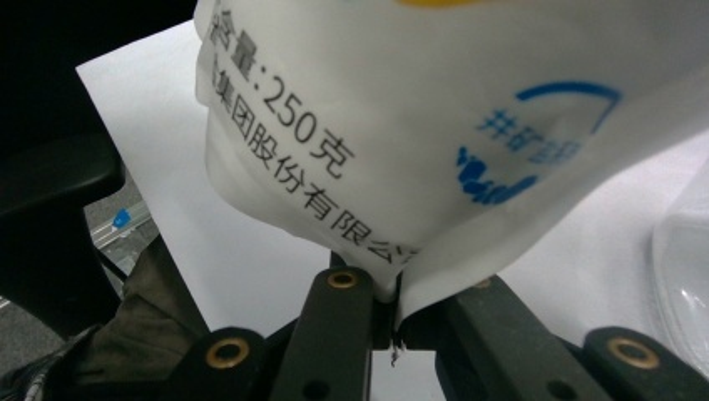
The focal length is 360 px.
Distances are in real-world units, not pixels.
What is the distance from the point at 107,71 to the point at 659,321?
409mm

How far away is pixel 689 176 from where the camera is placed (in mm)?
153

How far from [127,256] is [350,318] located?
3.809 feet

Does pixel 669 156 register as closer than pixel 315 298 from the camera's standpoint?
No

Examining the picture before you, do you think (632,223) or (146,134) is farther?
(146,134)

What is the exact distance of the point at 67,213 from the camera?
0.30 metres

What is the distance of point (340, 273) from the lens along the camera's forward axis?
7.8cm

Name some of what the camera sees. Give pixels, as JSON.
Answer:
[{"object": "film", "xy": [435, 126]}]

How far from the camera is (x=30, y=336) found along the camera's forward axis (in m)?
0.90

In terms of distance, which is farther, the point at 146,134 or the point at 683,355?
the point at 146,134

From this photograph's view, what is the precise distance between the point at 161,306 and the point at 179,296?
0.02 m

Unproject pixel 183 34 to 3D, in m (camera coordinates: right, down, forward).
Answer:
(-0.164, -0.159, 0.346)

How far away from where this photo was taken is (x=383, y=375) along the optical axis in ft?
0.40

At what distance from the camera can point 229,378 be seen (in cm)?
5.1

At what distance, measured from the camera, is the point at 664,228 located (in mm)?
139

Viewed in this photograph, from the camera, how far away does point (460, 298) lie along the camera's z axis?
0.224 feet

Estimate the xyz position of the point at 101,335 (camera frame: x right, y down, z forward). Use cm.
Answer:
(-20.3, 10.9, 29.0)

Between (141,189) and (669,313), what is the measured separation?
249 mm
